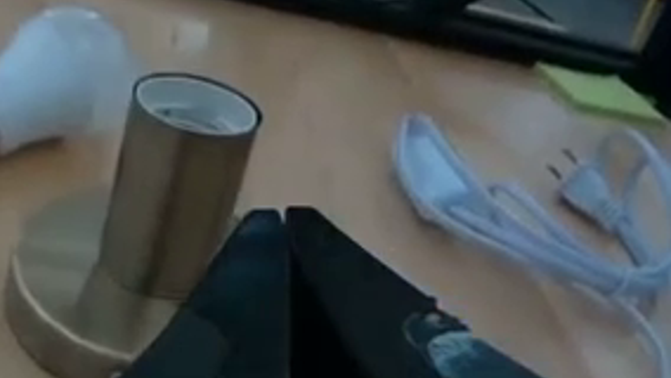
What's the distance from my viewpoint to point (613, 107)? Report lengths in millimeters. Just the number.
630

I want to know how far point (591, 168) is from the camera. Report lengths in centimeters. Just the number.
44.8

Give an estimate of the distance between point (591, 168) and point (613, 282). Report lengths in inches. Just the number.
4.3

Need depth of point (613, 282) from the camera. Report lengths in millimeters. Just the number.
355

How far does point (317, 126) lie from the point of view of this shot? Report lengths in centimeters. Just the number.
44.3

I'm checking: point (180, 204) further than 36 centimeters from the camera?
nope

